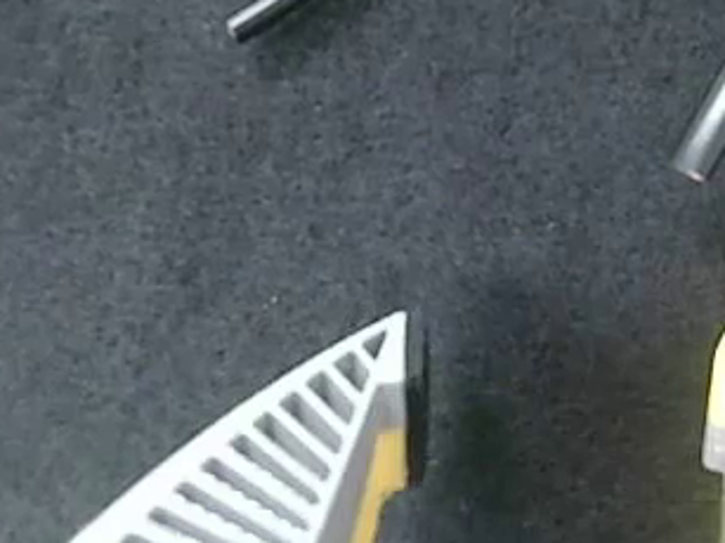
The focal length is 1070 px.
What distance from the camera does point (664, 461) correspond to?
132 millimetres

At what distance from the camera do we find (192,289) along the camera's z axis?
0.469ft

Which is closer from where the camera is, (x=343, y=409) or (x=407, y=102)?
(x=343, y=409)

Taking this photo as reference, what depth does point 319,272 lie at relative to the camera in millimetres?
140

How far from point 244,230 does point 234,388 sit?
20mm

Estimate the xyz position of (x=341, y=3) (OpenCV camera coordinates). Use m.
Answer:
(-0.003, -0.035, 0.139)

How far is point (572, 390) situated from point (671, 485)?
1.7 centimetres

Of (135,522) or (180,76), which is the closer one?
(135,522)

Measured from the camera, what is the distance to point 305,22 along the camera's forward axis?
0.140 meters

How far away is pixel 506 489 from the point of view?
0.446 ft

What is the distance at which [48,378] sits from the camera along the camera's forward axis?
14.6 centimetres

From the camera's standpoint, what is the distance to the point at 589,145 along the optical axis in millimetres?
134

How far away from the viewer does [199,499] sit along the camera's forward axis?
101mm

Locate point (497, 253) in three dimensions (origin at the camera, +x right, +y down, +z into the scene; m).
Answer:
(0.017, -0.002, 0.136)

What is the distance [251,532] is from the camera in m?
0.097

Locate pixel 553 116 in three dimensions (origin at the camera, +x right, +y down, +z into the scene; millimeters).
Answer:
(24, -20, 135)

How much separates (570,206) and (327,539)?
56 millimetres

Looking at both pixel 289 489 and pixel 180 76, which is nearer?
pixel 289 489

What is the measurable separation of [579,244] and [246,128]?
46 millimetres

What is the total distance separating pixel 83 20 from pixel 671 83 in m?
0.078
